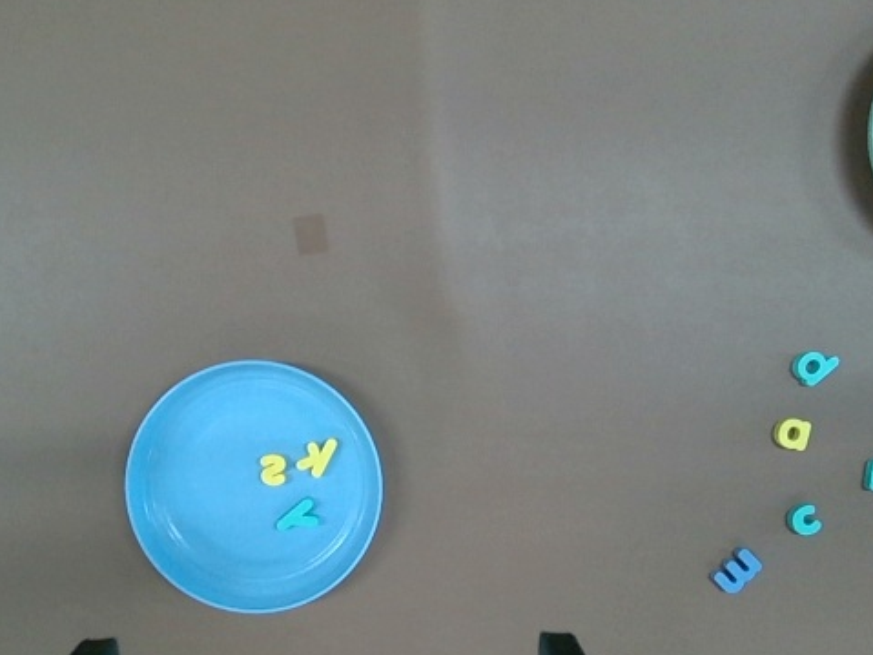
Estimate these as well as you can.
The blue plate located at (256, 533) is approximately 196 mm in width.
